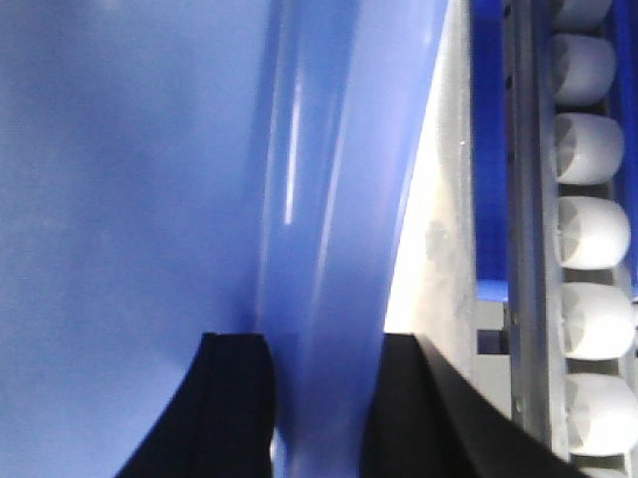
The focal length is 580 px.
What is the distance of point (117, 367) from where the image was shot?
0.158m

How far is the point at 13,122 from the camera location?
15.2cm

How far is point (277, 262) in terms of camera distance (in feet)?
0.486

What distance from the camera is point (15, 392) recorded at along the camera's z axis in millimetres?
155

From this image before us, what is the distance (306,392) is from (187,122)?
86 mm

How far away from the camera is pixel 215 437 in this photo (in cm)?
8.0

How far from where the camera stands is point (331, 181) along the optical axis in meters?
0.118

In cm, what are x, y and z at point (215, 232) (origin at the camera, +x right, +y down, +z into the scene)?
(-2.9, -0.2, 15.9)

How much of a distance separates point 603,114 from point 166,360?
20.1cm

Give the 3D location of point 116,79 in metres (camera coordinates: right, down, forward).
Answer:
(-0.055, -0.043, 0.154)

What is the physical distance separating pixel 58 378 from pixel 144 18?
0.101 metres

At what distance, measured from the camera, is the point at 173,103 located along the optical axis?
15.5cm

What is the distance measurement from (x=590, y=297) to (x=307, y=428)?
168mm

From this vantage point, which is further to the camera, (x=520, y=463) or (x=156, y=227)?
(x=156, y=227)

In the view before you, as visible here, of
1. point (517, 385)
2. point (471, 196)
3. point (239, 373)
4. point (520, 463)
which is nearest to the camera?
point (520, 463)

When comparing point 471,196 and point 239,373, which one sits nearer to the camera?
point 239,373

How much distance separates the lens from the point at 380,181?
113 mm

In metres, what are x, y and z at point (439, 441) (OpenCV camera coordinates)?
(0.017, 0.029, 0.084)

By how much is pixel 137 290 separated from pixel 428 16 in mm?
102

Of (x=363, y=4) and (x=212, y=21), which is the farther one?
(x=212, y=21)

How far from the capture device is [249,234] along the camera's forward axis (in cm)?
16.0

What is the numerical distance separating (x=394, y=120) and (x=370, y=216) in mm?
19

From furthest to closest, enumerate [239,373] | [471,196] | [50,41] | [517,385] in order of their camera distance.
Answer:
[517,385]
[471,196]
[50,41]
[239,373]
